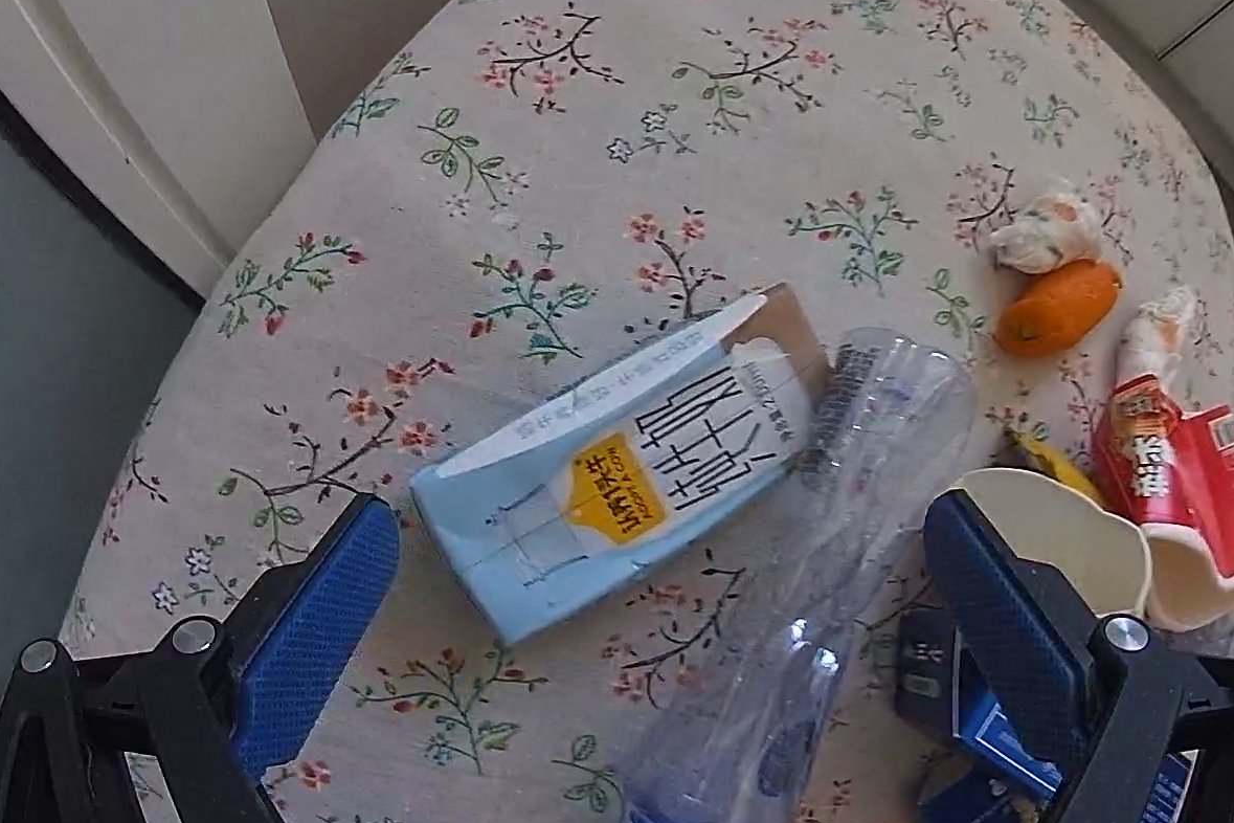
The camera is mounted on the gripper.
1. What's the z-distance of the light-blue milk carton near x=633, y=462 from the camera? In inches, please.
5.9 inches
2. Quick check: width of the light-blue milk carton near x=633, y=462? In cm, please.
4.7 centimeters
